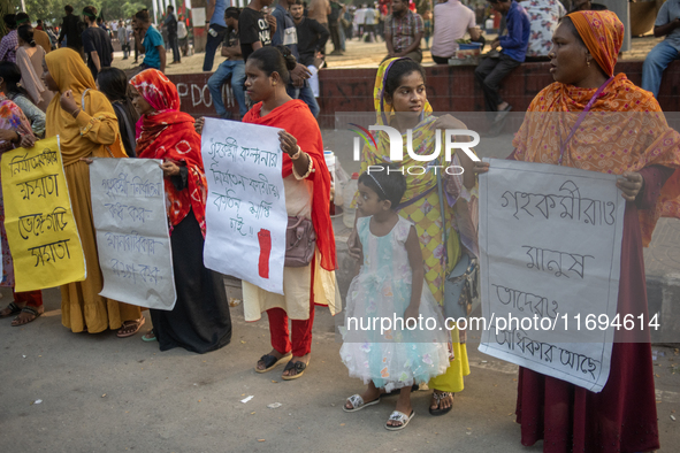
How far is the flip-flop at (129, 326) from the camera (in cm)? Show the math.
Edges: (117, 332), (144, 323)
Physical size ≈ 22.7 cm
Size in pixels = √((144 - 117)² + (332 - 323)²) = 28 px
Focal length ≈ 600 px
Depth = focal length · physical size / size in pixels = 600 · 22.7 / 28 = 486.4 cm
